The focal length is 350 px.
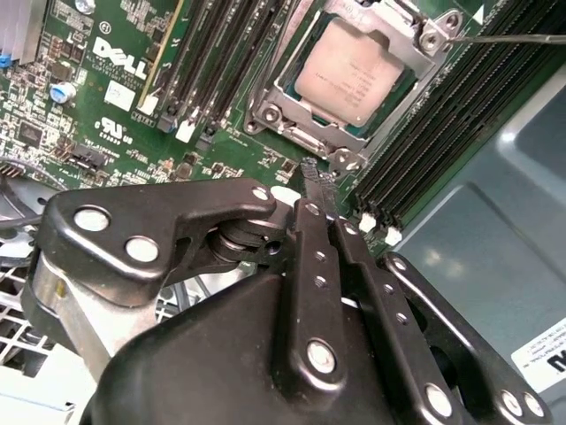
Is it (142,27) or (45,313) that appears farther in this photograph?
(142,27)

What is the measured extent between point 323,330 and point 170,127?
137mm

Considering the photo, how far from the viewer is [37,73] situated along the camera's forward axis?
0.173 metres

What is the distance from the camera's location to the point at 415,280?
4.48 inches

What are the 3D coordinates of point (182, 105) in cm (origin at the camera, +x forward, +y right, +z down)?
(17.6, -5.0, -5.3)

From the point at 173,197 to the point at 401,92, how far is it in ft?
0.468

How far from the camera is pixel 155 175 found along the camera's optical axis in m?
0.206

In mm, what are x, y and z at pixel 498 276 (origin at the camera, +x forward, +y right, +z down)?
(160, 100, 30)

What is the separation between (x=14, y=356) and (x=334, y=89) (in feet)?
0.730

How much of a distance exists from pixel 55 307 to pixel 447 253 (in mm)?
183

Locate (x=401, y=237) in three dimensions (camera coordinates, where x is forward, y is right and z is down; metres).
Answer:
(0.212, 0.072, 0.016)

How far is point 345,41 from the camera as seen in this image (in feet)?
0.530

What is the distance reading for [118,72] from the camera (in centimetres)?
17.4

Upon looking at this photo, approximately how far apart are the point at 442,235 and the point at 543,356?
0.082 meters

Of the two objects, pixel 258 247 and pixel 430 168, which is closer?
pixel 258 247

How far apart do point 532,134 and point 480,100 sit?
3.2cm

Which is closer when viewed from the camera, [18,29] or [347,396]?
[347,396]

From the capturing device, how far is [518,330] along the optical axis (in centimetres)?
14.1

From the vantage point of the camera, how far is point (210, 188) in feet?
0.330

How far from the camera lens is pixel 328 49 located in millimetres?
163

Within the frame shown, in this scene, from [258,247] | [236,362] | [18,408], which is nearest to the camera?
[236,362]

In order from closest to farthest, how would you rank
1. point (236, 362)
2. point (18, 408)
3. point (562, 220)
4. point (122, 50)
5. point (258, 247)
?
point (236, 362) < point (258, 247) < point (562, 220) < point (122, 50) < point (18, 408)

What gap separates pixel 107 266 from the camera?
0.207 feet
